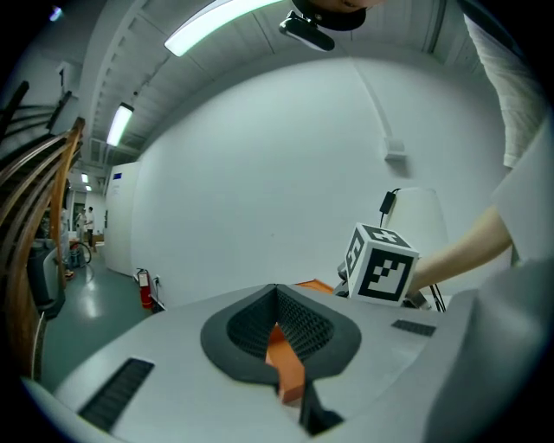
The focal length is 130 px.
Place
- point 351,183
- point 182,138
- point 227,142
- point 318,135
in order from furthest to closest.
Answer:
1. point 182,138
2. point 227,142
3. point 318,135
4. point 351,183

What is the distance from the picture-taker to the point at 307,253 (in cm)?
51.1

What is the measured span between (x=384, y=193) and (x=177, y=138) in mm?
1702

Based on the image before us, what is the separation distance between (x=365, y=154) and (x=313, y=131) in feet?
0.823

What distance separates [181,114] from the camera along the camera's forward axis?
106.0 cm

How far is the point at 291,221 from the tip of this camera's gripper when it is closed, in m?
0.439

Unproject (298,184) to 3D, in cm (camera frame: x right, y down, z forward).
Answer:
(9.1, -15.2, 54.0)

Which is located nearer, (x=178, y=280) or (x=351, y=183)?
(x=351, y=183)

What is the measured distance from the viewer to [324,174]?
501mm

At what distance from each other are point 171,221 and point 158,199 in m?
0.406

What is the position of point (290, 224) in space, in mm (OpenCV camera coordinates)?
(57, 17, 544)

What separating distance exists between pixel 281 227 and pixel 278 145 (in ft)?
1.303

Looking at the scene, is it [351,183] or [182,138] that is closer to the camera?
[351,183]

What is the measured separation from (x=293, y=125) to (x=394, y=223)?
0.606 m

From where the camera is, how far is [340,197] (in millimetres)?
475

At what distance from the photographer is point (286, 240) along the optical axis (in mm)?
548

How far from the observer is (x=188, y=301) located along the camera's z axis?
0.803 m

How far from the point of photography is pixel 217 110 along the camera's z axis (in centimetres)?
79.5

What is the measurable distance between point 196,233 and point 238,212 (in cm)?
36.4

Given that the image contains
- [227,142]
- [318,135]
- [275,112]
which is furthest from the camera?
[227,142]

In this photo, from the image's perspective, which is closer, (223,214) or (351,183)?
(351,183)

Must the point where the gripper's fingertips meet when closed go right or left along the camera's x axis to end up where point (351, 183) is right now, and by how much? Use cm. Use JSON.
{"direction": "right", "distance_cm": 28.4}

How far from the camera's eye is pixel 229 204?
2.199ft

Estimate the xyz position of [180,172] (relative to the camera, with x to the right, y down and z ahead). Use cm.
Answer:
(-79.1, -39.5, 89.7)

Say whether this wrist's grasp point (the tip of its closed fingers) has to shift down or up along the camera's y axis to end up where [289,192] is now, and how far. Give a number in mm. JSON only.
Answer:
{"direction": "up", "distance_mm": 174}

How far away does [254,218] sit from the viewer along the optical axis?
60.9cm

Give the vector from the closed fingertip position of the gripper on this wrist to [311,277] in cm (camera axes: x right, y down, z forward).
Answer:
(13.2, 17.9, 39.0)
